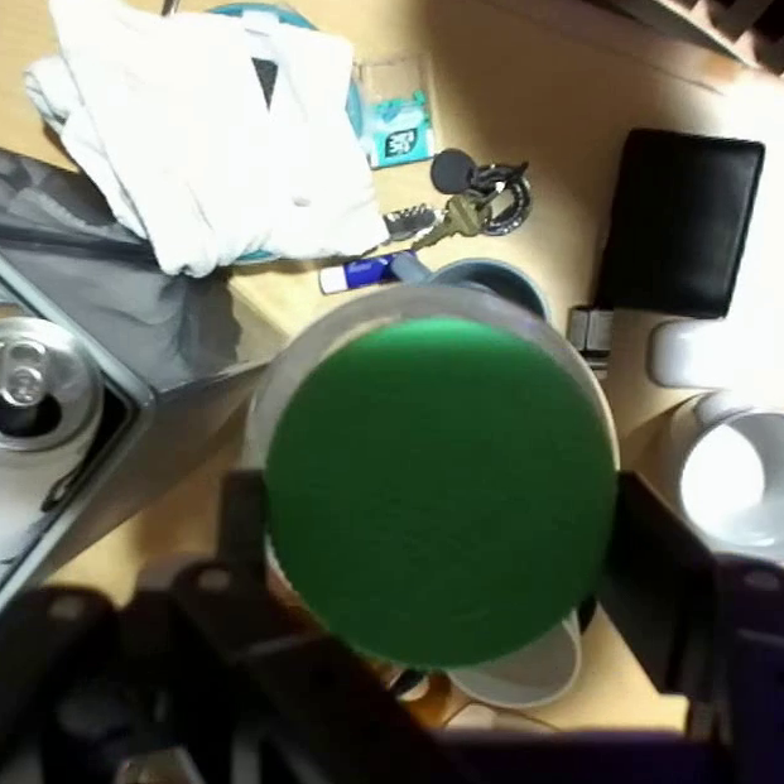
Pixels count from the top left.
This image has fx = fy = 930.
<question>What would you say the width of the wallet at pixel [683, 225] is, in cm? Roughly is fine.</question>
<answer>My estimate is 8cm.</answer>
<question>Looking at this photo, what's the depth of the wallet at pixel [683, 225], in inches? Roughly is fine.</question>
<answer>The depth is 23in.</answer>
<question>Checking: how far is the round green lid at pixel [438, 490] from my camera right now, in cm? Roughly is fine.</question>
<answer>16cm, roughly.</answer>
